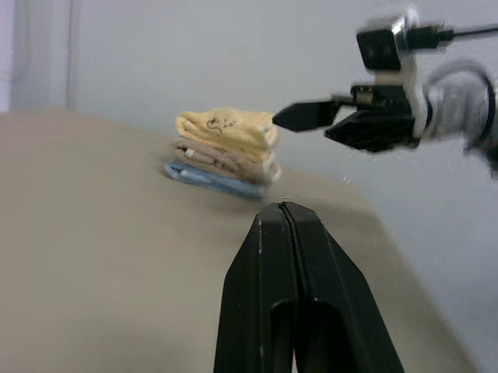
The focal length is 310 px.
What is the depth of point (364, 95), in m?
0.325
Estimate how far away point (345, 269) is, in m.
0.066
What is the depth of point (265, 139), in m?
0.476
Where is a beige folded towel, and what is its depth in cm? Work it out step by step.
Pixel: (226, 158)
Endpoints: (175, 153), (280, 170)
Apparent size = √((280 - 175)² + (170 - 153)²) = 106 px
Real size ≈ 17.8 cm
Distance = focal length · real size / apparent size = 310 · 17.8 / 106 = 52.1 cm
